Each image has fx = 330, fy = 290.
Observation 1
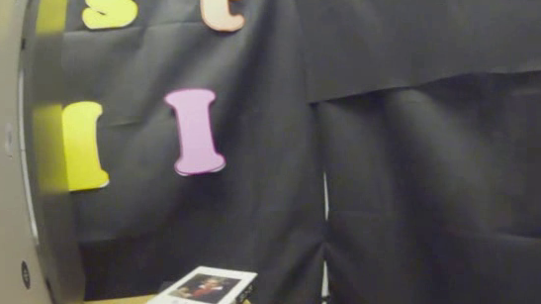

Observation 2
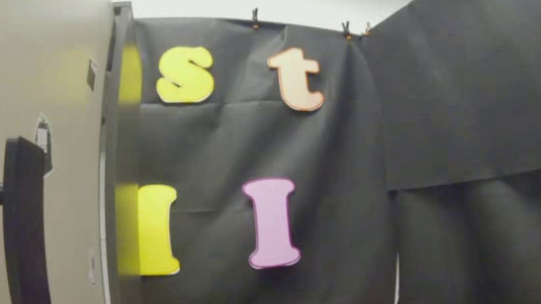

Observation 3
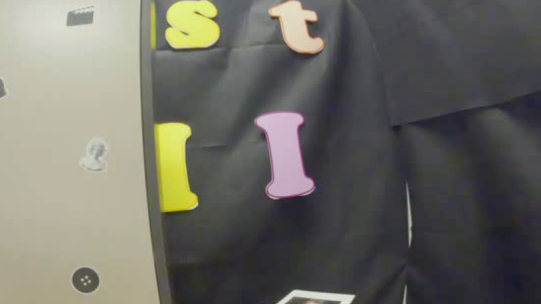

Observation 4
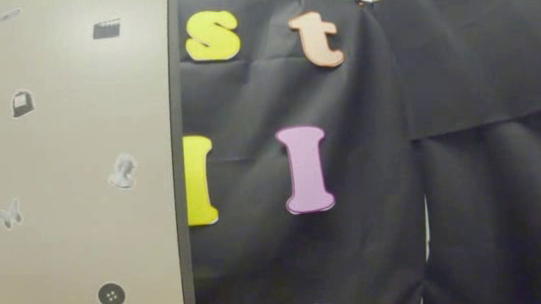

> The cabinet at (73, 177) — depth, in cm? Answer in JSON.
{"estimate_cm": 37.2}
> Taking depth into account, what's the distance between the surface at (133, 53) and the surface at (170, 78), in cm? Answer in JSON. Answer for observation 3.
{"estimate_cm": 56.4}
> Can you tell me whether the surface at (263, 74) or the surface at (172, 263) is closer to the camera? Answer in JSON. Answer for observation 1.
{"estimate": "surface at (172, 263)"}
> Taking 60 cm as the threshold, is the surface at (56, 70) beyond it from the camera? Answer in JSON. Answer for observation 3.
{"estimate": false}
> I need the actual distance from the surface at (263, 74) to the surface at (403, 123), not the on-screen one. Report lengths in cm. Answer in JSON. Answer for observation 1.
{"estimate_cm": 52.7}
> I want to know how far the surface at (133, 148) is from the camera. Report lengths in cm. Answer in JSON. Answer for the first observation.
{"estimate_cm": 90.9}
